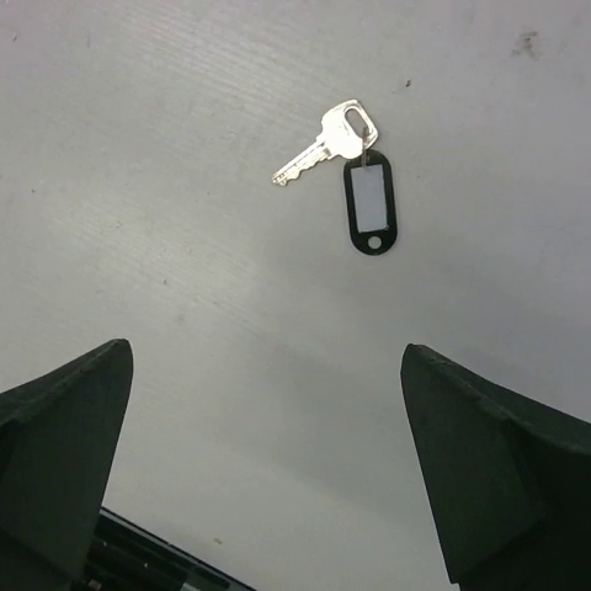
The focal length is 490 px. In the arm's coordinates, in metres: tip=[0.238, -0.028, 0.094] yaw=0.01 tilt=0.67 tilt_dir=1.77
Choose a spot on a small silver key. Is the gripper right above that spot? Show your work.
Small silver key: pixel (340, 140)
Spot straight below the gripper: (295, 291)
Error right in the image ≈ 0.020 m
Error up in the image ≈ 0.072 m
Image right, in the arm's axes = (cos(yaw), sin(yaw)) = (cos(0.01), sin(0.01)) = (1.000, 0.010)
Image up, in the arm's axes = (-sin(yaw), cos(yaw)) = (-0.010, 1.000)
Move = error right × image right + error up × image up = 0.020 × (1.000, 0.010) + 0.072 × (-0.010, 1.000) = (0.019, 0.072) m
Target = tip + move = (0.238, -0.028) + (0.019, 0.072) = (0.257, 0.044) m
Distance to move = √(0.019² + 0.072²) = 0.074 m
Lined up (within 0.02 m)? 0.074 ≥ 0.02, so no
